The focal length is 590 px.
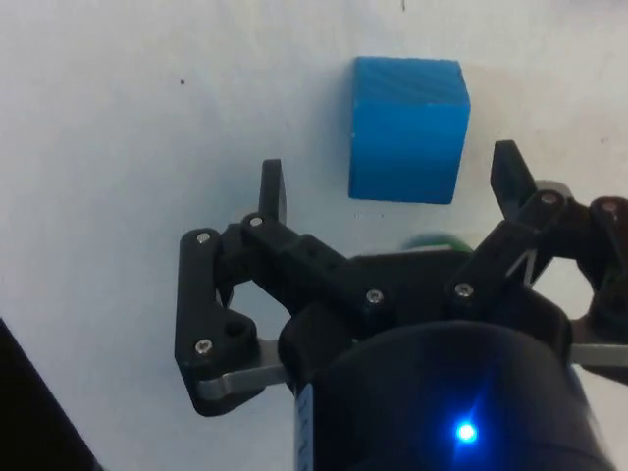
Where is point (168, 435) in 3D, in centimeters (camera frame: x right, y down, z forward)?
(-12.1, 15.5, 49.3)

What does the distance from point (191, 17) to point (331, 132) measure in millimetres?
87

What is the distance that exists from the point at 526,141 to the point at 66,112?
9.45 inches

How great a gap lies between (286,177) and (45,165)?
135mm

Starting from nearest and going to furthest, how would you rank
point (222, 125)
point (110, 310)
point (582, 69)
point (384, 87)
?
1. point (384, 87)
2. point (582, 69)
3. point (222, 125)
4. point (110, 310)

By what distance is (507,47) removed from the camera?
11.06 inches

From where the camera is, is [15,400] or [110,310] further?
[15,400]

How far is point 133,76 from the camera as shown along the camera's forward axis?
0.30 meters

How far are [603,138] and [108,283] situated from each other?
0.996ft

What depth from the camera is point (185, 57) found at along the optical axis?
0.29 metres

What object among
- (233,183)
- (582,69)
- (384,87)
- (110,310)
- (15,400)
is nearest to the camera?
(384,87)

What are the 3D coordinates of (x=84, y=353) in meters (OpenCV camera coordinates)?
(-0.167, 0.078, 0.435)

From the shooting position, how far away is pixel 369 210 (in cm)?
34.2

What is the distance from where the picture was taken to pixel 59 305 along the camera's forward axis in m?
0.41

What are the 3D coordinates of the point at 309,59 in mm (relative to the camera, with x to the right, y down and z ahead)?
(-3, -90, 290)

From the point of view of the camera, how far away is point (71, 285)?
1.288 ft

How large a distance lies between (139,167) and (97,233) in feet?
0.19

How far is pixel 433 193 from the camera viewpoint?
0.27 metres

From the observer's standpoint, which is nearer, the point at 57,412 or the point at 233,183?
the point at 233,183

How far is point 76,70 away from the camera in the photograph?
30.0cm

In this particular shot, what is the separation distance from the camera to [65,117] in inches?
12.48

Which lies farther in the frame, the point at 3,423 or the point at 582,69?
the point at 3,423

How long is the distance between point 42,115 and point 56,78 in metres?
0.03
